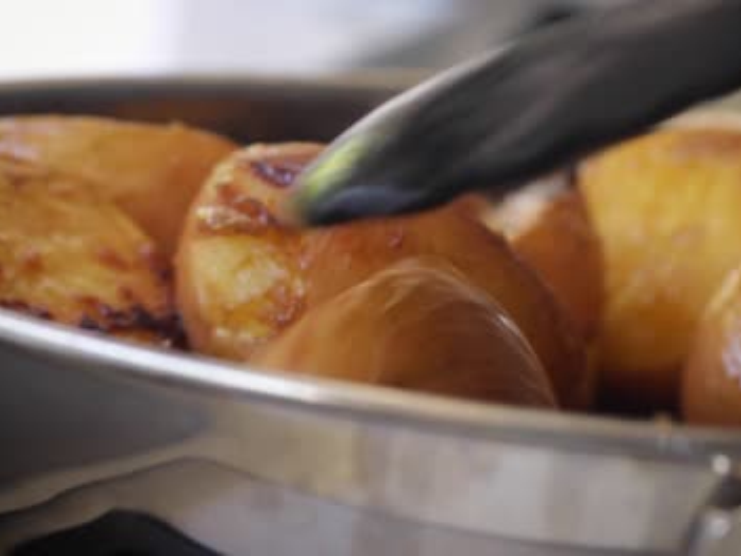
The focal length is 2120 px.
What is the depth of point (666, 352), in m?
0.457
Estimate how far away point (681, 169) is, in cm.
48.3
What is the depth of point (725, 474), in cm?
29.4
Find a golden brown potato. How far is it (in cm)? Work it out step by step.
Location: (337, 257)
Opposite edges: (186, 236), (565, 316)
Size in the image = √((565 - 186)² + (316 - 236)²) = 387 px
Actual size ≈ 6.8 cm
Depth = focal length × actual size / size in the image = 2120 × 6.8 / 387 = 37.3 cm
